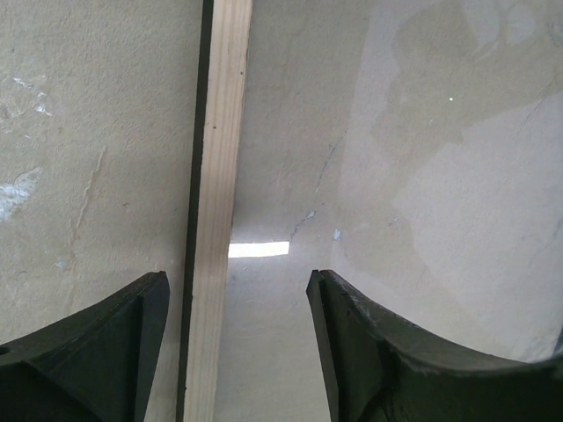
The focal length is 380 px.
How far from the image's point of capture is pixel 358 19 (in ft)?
0.593

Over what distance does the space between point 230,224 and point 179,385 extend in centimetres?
9.0

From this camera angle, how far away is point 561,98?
0.249 meters

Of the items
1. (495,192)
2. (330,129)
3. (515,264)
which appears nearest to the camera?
(330,129)

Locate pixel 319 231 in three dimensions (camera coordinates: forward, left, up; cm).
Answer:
(20.3, -2.0, -1.1)

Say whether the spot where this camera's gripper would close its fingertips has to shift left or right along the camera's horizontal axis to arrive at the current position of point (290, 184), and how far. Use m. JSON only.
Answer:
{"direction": "right", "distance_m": 0.020}

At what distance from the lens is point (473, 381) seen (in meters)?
0.045

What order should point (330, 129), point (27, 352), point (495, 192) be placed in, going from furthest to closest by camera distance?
point (495, 192) → point (330, 129) → point (27, 352)

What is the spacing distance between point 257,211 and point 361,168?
2.41 inches

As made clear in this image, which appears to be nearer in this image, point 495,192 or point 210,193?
point 210,193

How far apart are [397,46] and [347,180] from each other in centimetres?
7.1

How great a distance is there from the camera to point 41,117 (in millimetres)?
140

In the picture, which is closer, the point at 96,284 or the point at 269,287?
the point at 96,284

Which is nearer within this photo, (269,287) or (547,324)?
(269,287)

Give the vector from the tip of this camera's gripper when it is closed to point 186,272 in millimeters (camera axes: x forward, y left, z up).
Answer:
(30, 29, -3)

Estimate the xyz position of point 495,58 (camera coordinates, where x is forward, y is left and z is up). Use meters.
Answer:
(0.219, -0.121, 0.086)

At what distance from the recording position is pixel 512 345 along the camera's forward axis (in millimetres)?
302

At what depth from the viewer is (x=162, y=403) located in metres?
0.193

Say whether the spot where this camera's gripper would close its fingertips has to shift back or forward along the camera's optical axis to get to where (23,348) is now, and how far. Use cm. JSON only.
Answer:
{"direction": "back", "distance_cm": 7.8}

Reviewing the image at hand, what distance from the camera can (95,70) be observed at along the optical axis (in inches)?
5.62

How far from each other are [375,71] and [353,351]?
0.473 feet

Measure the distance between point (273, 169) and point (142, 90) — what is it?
0.224ft

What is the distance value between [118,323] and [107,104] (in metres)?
0.094

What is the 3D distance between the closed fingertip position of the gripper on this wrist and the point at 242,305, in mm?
55

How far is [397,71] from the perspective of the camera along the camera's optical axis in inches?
7.72

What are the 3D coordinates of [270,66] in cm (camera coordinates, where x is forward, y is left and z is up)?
(17.0, 0.5, 6.5)

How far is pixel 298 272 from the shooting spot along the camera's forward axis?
0.205 meters
